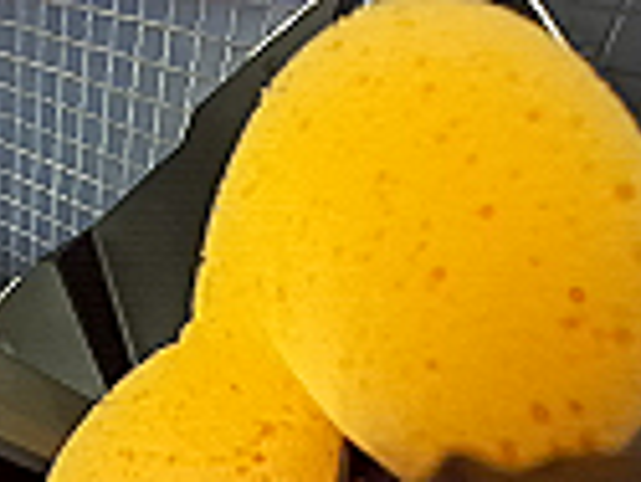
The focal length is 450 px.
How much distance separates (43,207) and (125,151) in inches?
9.79

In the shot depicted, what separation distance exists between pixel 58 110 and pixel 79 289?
1.573 feet

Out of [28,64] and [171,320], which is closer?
[171,320]

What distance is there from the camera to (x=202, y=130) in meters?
0.316

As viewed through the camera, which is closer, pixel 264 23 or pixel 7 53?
pixel 264 23

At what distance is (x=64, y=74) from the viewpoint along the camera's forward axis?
72.2cm

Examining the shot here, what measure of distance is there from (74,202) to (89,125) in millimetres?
144

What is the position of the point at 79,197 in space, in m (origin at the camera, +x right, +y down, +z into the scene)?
(-0.416, -0.075, 0.768)

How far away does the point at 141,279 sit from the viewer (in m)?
0.403

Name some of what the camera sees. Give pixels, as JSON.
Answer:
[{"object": "orange sponge", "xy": [448, 243]}]

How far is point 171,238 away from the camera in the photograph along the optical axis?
0.380 m

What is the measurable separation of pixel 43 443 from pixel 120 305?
8.28 inches

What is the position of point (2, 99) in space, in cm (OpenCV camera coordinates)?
(-57.6, -25.6, 80.3)

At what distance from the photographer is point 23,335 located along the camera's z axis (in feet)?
1.434

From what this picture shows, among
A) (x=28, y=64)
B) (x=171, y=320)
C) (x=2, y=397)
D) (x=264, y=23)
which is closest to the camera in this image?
(x=2, y=397)

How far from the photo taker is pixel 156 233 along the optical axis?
1.280 ft

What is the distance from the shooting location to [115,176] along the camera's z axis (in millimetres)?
720

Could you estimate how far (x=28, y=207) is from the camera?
32.91 inches
